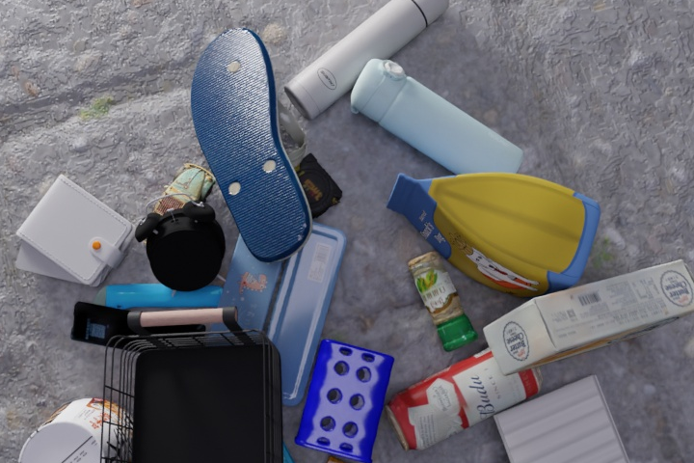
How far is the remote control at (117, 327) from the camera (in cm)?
99.6
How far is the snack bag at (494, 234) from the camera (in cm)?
96.0
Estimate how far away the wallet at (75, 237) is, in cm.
101.5
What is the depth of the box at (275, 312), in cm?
99.3
